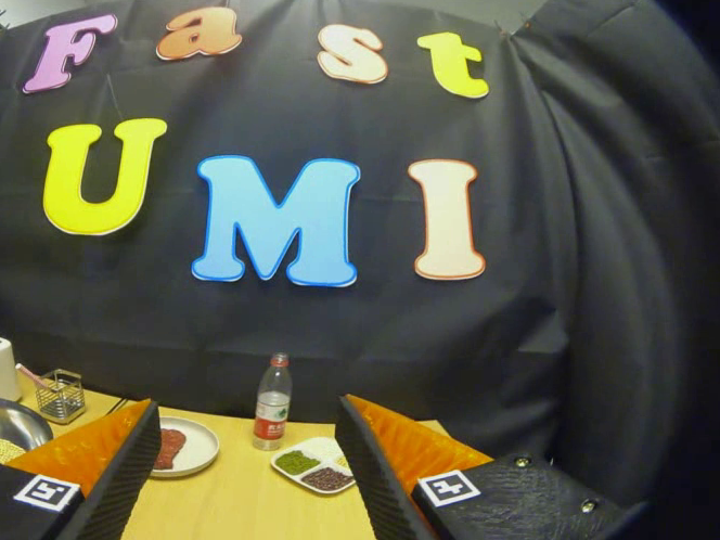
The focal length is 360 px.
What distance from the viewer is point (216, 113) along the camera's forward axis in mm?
659

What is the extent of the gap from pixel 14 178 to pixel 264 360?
32.14 inches

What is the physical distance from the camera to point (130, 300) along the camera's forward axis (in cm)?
61.5

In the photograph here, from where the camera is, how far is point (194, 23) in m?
0.649

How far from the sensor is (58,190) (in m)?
0.542

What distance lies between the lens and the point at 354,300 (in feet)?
2.344

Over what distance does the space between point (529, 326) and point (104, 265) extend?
37.96 inches

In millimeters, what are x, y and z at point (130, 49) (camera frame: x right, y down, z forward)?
(-543, -690, 593)

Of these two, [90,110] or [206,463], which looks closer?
[206,463]

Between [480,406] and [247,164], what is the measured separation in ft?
2.677

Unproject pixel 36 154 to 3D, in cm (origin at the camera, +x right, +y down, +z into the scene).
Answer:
(-75.6, -33.6, 52.0)

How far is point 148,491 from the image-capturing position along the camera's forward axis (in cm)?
34.8

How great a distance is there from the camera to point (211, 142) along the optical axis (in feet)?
2.159

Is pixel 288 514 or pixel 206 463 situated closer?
pixel 288 514

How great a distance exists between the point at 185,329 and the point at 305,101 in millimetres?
639

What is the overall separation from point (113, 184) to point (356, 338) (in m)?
0.660

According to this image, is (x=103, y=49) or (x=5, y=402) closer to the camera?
(x=5, y=402)

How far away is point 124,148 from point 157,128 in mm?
94

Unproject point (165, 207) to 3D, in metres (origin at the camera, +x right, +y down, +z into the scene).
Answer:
(-0.403, -0.153, 0.635)

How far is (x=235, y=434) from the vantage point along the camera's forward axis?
1.917 feet

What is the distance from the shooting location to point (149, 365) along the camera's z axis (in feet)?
2.044
